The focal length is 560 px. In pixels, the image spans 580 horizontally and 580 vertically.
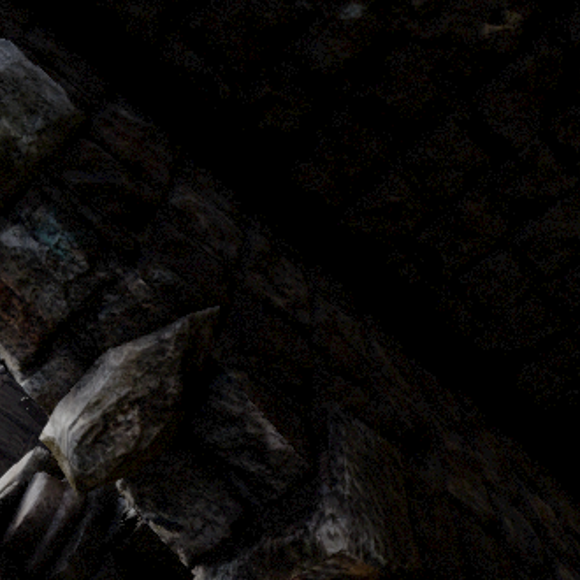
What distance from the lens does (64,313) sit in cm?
223

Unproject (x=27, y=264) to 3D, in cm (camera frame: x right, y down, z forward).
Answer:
(-99, -11, 222)

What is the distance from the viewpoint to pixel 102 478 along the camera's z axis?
6.71ft

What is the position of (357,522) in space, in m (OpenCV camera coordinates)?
(0.25, 0.82, 2.08)

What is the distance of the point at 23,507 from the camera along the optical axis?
556 cm

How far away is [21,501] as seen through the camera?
5.73m

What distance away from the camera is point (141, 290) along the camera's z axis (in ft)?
6.98

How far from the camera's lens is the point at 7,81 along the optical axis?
7.17ft

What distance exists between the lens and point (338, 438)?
92.7 inches

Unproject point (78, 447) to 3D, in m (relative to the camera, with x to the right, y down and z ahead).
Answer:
(-0.71, 0.52, 2.03)

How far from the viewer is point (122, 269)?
212 cm

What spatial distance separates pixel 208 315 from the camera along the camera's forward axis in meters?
2.17

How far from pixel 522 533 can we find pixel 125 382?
8.02ft
